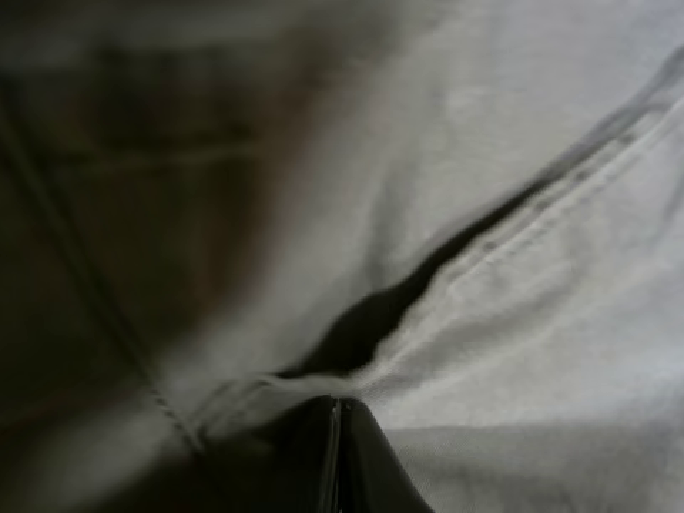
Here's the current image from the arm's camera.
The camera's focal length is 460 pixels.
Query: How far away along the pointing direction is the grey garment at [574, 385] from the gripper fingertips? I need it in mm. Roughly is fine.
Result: About 38 mm along the axis.
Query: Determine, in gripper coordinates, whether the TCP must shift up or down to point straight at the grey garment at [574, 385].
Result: It's down in the gripper's frame.
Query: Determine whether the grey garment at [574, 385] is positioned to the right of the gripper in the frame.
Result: yep
